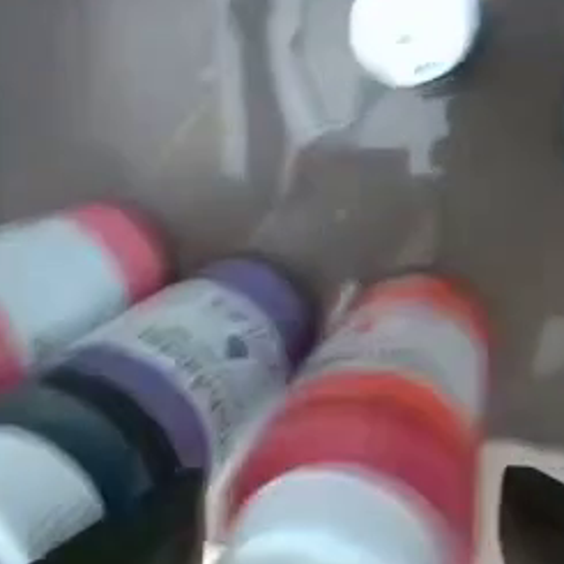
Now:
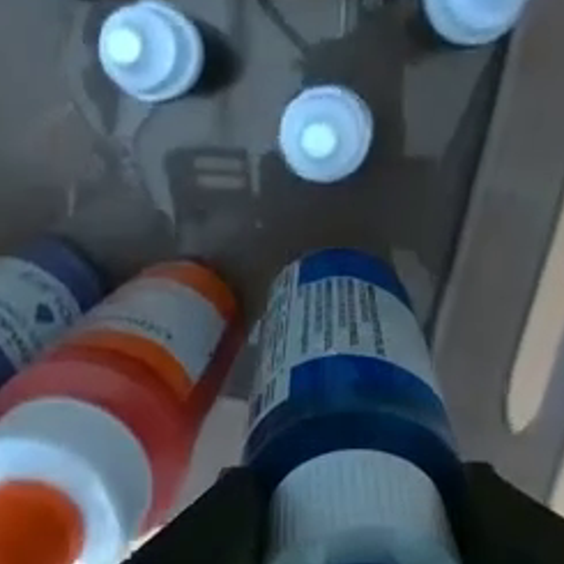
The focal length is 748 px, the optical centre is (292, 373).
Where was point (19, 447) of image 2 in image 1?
[299, 531]
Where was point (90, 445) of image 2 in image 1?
[386, 528]
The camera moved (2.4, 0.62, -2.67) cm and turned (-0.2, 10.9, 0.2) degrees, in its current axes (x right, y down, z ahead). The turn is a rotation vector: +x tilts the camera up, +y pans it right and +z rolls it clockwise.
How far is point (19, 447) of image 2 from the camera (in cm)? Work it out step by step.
Match in image 1: (299, 531)
Lens distortion: small
With the camera's turn undone = (299, 531) rotated by (0.2, -10.9, -0.2) degrees = (156, 531)
Shift in x = 156 - 19 = 137 px
Pixels from centre = 156 - 292 = -136 px
Depth = (focal length * move right - pixels from centre * move ahead) / shift = (748 * 2.4 - (-136) * (-2.67)) / 137 = (1795.2 - 363.12) / 137 = 1432.08 / 137 = 10.5 cm
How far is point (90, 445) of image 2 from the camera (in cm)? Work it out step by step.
Match in image 1: (386, 528)
Lens distortion: small
With the camera's turn undone = (386, 528) rotated by (0.2, -10.9, -0.2) degrees = (244, 524)
Shift in x = 244 - 90 = 154 px
Pixels from centre = 244 - 292 = -48 px
Depth = (focal length * move right - pixels from centre * move ahead) / shift = (748 * 2.4 - (-48) * (-2.67)) / 154 = (1795.2 - 128.16) / 154 = 1667.04 / 154 = 10.8 cm
